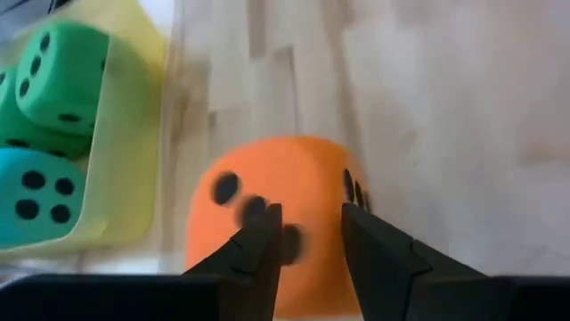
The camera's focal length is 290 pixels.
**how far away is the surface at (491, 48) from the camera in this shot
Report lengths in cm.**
19.0 centimeters

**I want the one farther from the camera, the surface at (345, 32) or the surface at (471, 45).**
The surface at (345, 32)

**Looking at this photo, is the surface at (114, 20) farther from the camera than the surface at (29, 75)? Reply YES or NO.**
YES

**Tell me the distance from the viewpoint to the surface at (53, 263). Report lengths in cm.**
27.6 centimeters

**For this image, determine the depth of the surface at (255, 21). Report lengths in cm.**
28.3 centimeters

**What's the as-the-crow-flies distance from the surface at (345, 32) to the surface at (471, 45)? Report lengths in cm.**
9.4 centimeters

